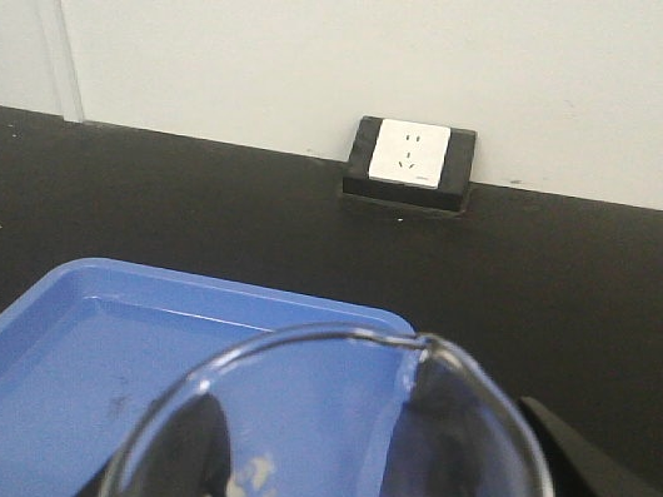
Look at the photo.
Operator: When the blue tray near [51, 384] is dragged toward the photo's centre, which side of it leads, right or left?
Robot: Right
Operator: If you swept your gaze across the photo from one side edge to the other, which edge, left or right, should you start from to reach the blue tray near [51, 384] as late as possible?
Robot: Right
